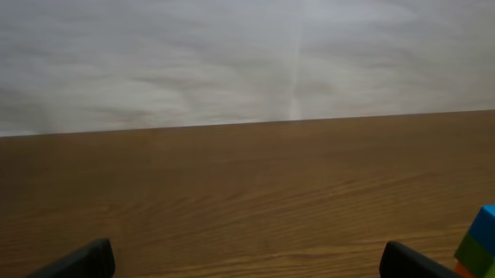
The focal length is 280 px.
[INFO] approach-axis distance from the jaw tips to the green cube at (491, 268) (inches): 4
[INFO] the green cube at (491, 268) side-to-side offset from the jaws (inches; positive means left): -7
